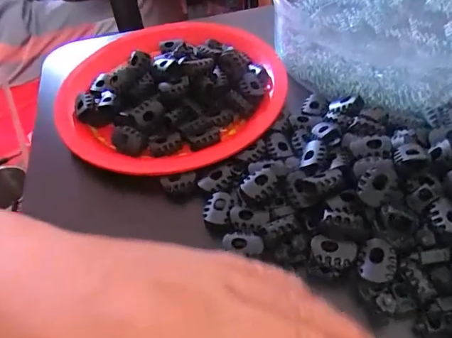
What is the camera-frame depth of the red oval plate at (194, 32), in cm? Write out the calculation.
Edges: (55, 123), (288, 80)
Real size across the view: about 17.0 cm
Apparent size = sqrt((288 - 55)^2 + (123 - 80)^2) = 237 px
Focal length: about 400 px
Distance from the camera = focal length * real size / apparent size = 400 * 17.0 / 237 = 28.7 cm
